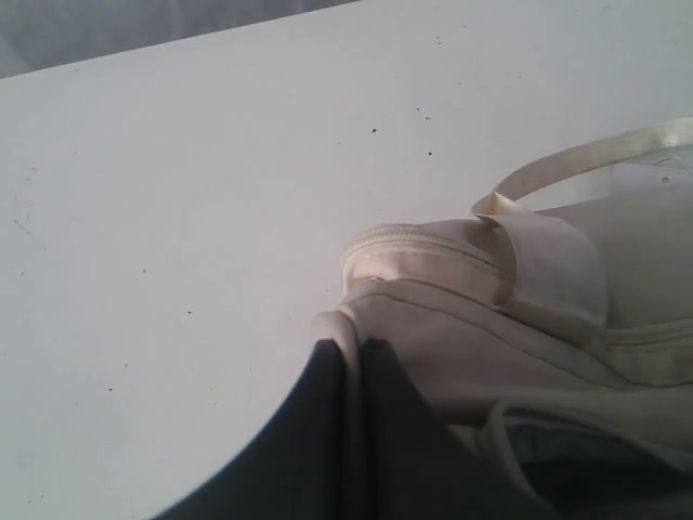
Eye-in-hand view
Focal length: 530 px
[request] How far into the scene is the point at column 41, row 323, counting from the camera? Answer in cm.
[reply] 34.7cm
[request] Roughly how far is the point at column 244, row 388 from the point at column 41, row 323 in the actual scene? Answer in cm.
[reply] 14.3cm
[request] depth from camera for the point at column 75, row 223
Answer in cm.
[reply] 38.4cm
